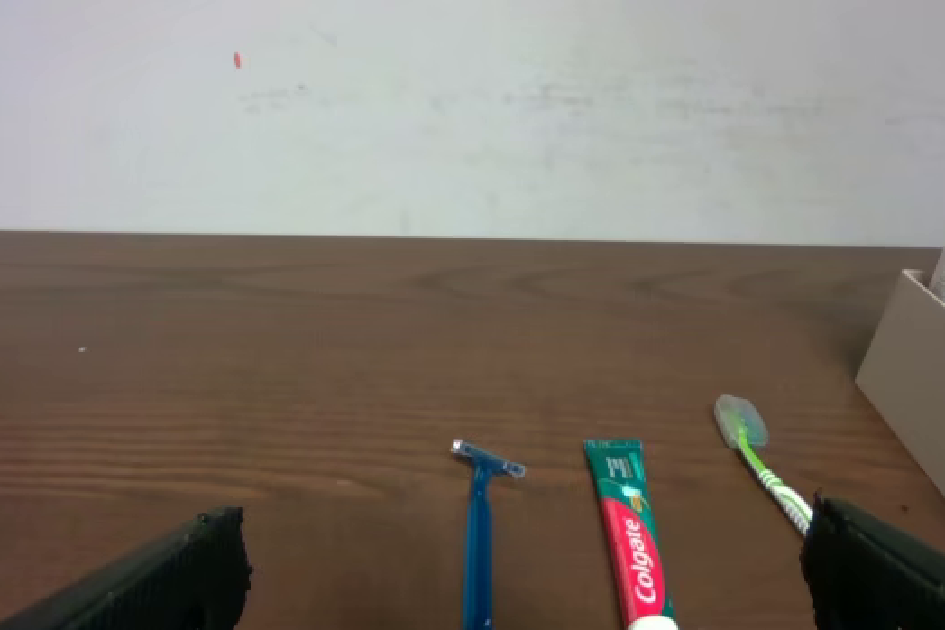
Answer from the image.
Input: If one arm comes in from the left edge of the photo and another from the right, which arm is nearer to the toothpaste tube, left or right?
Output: right
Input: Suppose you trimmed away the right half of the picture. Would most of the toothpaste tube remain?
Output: no
